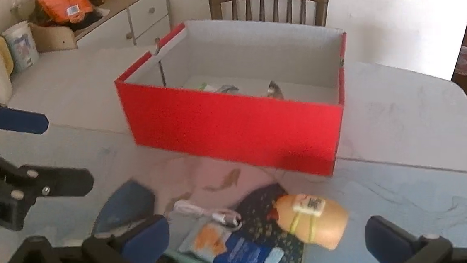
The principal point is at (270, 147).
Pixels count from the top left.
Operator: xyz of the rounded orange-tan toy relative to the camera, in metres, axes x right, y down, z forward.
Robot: (0.045, 0.069, 0.281)
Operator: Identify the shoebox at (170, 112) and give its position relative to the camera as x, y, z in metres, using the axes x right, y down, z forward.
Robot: (-0.116, -0.039, 0.356)
